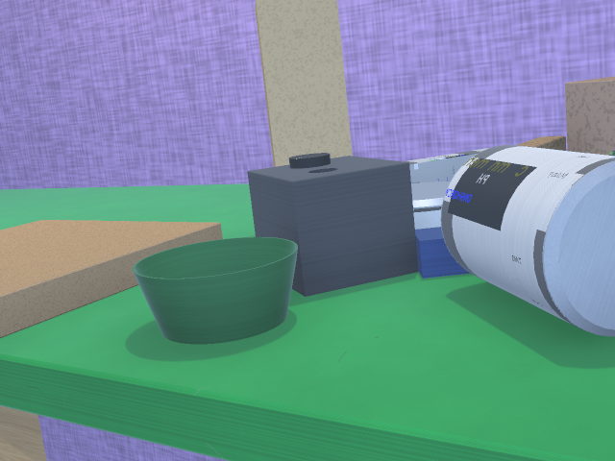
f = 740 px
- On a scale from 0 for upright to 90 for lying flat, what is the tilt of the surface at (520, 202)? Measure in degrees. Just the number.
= 34
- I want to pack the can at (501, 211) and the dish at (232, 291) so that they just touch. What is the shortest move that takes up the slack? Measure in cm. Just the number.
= 7.7
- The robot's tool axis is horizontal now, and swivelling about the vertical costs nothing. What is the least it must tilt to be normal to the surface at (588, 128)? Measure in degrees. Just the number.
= 0
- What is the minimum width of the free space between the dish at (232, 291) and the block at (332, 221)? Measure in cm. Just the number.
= 1.0
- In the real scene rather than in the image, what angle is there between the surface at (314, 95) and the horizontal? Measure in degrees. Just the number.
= 90
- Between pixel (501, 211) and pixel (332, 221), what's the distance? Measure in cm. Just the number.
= 11.3
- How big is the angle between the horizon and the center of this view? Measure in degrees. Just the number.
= 11
